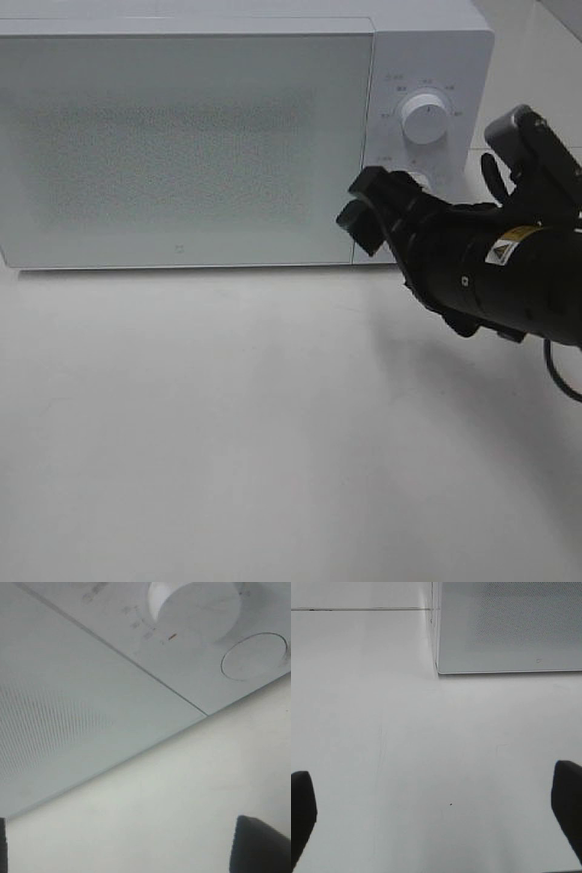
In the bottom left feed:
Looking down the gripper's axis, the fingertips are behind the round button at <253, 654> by 3.8 inches.
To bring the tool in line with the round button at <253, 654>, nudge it right.
